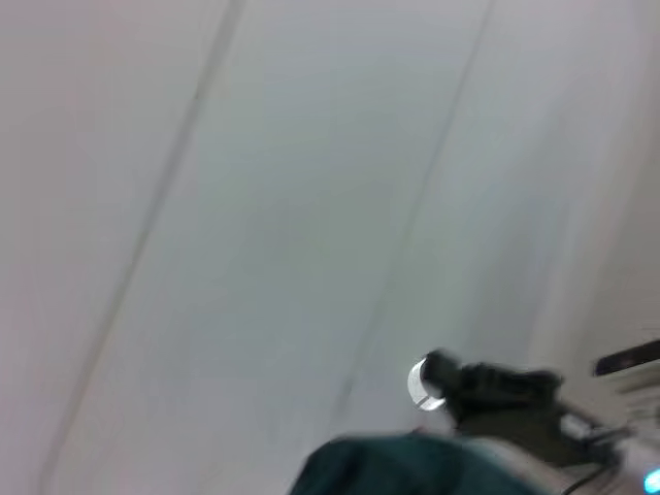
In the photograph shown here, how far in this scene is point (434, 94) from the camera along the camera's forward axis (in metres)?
0.721

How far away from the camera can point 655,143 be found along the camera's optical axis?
1544 millimetres

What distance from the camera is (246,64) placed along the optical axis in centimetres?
49.7

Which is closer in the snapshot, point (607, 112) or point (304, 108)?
point (304, 108)

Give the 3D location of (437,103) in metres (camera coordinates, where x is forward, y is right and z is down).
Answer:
(0.732, 0.132, -0.171)

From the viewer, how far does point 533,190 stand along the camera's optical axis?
41.20 inches

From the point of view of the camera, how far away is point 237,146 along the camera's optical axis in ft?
1.681

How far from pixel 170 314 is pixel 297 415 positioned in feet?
0.829

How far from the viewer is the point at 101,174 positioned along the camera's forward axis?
1.392 feet

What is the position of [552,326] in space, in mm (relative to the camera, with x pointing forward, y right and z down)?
(1400, 505, 168)

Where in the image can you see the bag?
(413, 467)

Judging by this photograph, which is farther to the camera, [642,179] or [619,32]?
[642,179]

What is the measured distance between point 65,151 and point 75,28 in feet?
0.247

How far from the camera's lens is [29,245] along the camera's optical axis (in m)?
0.398

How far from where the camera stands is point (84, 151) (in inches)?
16.17

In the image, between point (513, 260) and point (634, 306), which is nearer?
point (513, 260)

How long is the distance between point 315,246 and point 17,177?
12.19 inches

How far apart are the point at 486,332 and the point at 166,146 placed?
77.4cm
